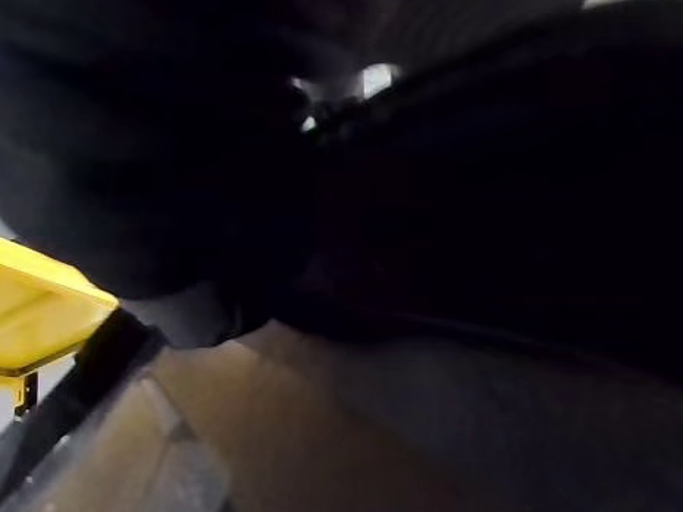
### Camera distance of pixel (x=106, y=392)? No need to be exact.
Around 4 in.

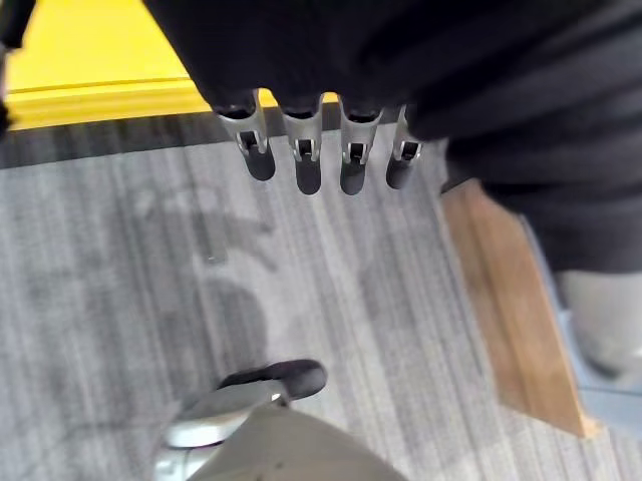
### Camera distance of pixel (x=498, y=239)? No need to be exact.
Around 25 in.

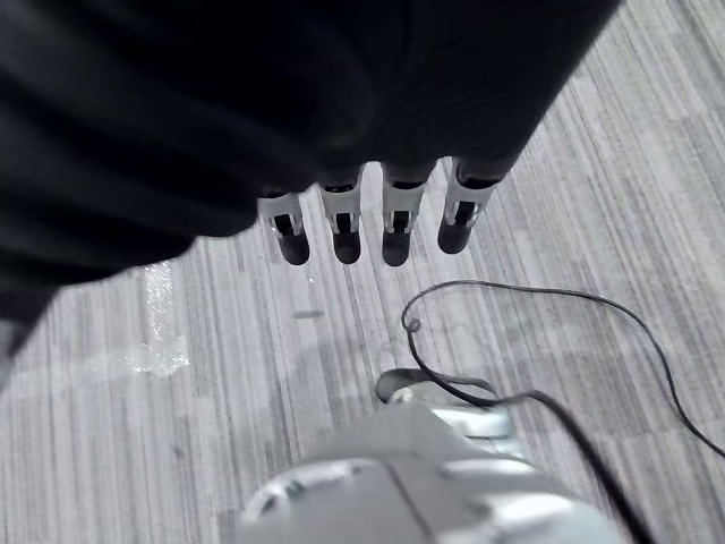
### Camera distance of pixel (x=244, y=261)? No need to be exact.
Around 27 in.

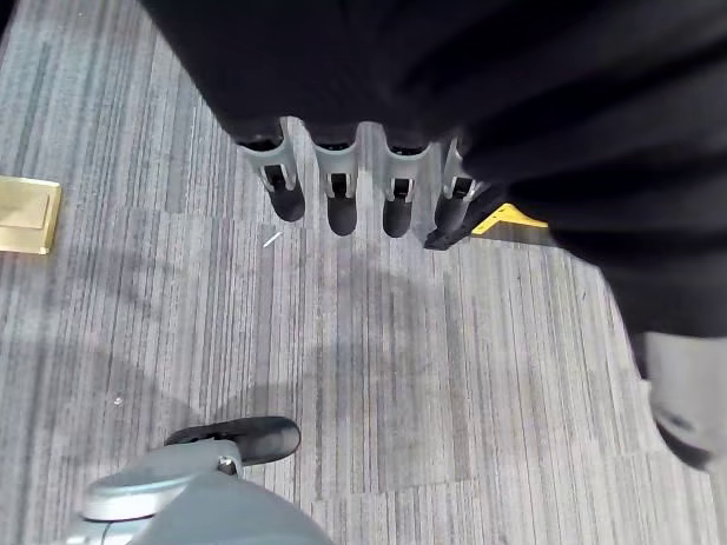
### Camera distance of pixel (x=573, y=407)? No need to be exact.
Around 29 in.

